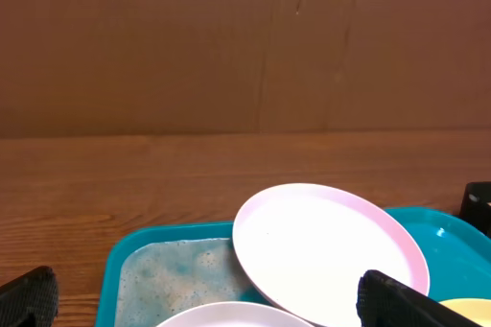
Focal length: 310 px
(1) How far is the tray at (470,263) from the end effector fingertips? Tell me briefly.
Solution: Around 370 millimeters to the tray.
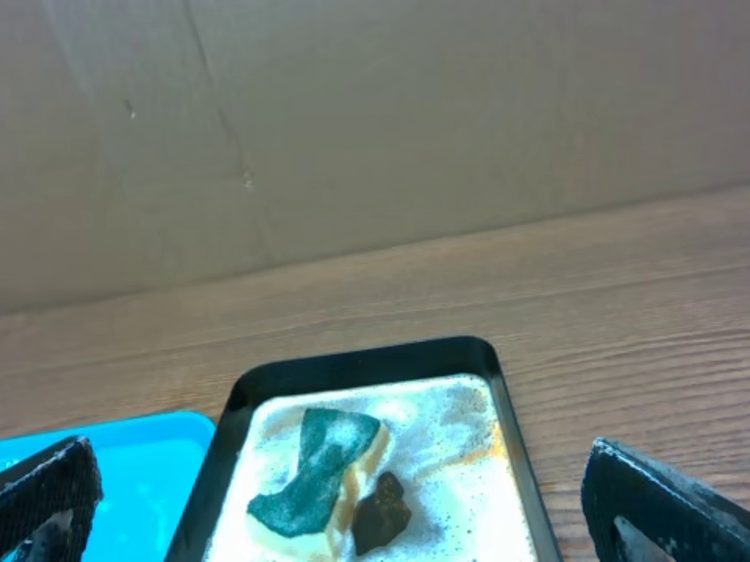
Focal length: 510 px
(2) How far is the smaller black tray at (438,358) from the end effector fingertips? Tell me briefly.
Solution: Around 282 millimeters to the smaller black tray.
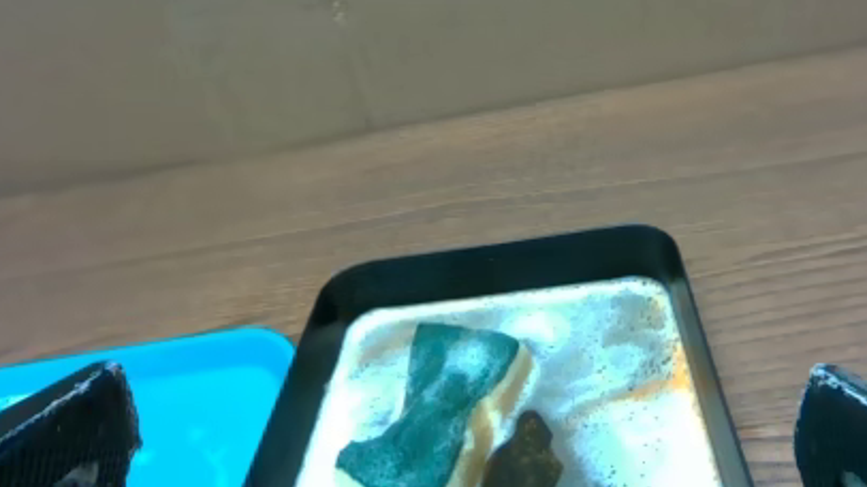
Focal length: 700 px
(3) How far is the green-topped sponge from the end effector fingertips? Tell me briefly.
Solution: Around 192 millimeters to the green-topped sponge.
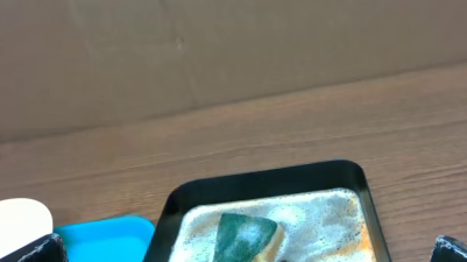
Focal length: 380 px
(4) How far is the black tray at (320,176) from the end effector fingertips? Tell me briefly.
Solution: Around 280 millimeters to the black tray.
